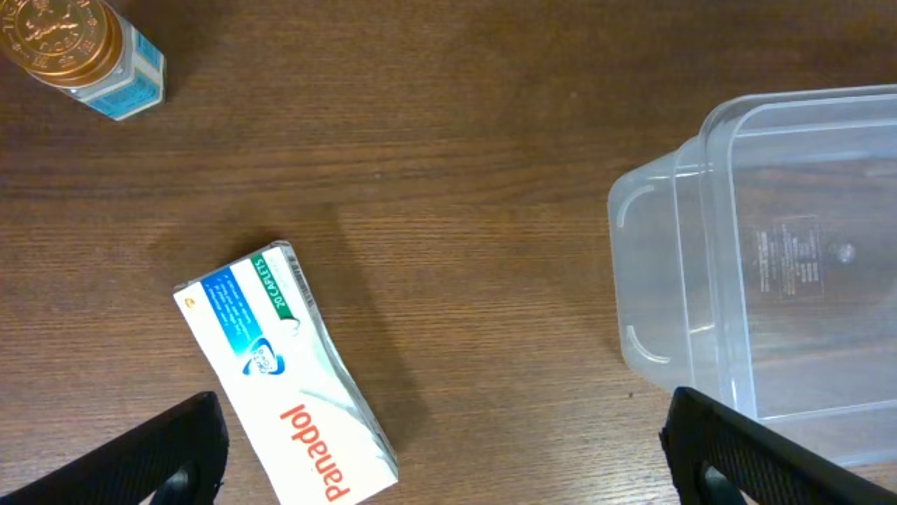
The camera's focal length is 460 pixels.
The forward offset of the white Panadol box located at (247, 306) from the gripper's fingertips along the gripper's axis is 9.0 centimetres.
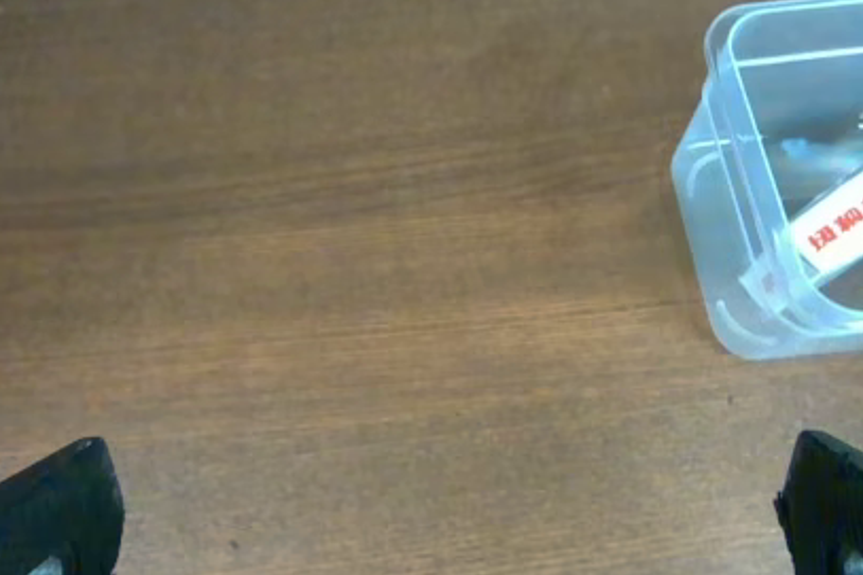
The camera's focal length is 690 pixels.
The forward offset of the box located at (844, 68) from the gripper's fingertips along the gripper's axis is 23.7 centimetres.
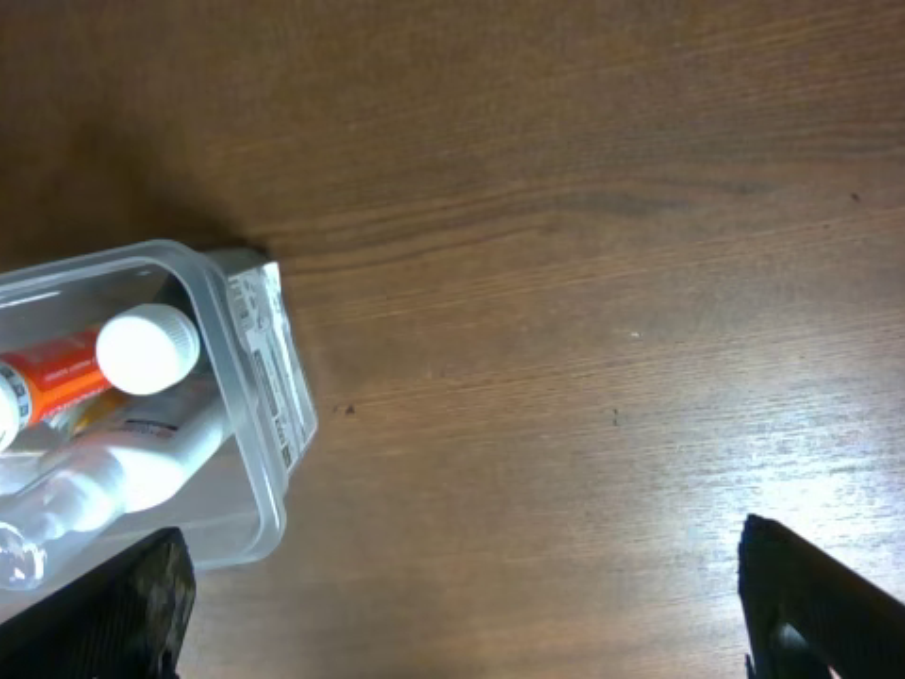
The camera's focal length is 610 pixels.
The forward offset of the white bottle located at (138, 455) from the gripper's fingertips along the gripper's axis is 12.6 centimetres.
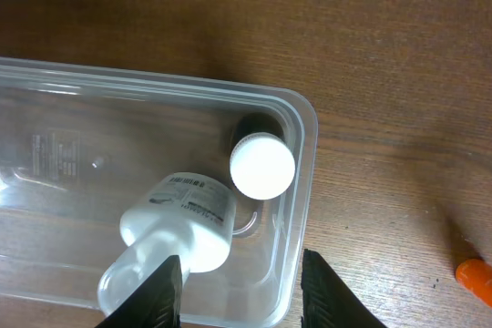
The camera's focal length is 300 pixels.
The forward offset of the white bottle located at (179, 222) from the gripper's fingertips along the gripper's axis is 5.5 centimetres.
